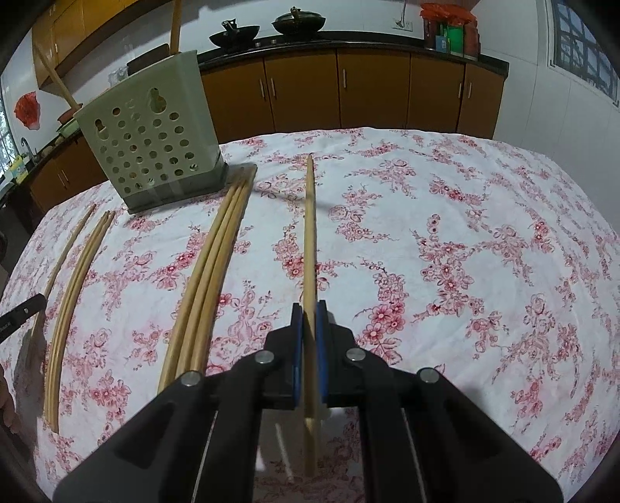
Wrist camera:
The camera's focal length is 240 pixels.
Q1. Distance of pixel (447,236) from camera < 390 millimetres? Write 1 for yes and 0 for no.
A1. 1

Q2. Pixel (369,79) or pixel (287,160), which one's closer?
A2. pixel (287,160)

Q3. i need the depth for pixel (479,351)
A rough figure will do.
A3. 103 millimetres

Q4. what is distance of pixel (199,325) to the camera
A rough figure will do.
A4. 127 millimetres

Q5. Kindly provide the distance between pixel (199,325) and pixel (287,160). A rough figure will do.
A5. 197 millimetres

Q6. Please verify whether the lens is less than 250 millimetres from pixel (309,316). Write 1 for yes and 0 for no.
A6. 1

